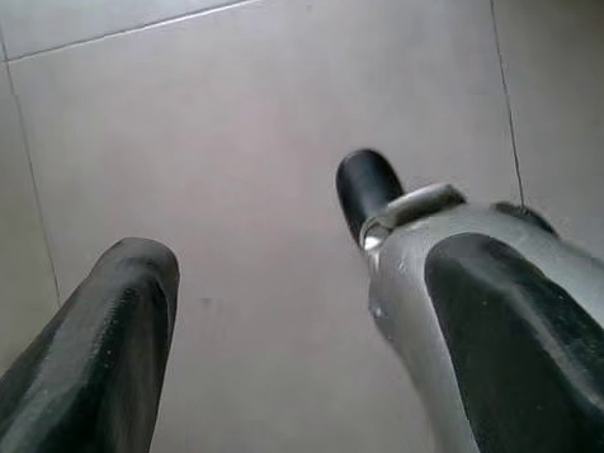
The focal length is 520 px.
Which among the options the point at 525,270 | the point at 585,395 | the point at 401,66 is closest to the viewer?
the point at 585,395

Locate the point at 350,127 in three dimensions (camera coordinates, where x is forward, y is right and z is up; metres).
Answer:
(0.603, 0.056, 0.114)

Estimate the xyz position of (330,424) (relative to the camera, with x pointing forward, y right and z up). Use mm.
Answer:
(643, 35, -247)

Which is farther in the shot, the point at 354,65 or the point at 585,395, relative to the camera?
the point at 354,65

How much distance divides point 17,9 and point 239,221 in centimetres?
38.5

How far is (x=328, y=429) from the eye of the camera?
645mm

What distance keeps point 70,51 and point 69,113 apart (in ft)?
0.249

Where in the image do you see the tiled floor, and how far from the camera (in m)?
(241, 98), 0.610 m

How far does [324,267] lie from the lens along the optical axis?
0.621m

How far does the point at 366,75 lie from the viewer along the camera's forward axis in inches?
23.46

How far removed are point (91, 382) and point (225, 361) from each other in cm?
61.4

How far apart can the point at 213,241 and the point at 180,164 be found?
10.3 centimetres

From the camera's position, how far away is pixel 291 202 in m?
0.616

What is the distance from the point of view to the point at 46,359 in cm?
6.0

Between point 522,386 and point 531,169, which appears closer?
point 522,386

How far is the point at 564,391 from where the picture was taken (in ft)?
0.204

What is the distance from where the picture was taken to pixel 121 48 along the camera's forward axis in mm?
618

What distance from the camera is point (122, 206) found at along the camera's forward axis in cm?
63.7
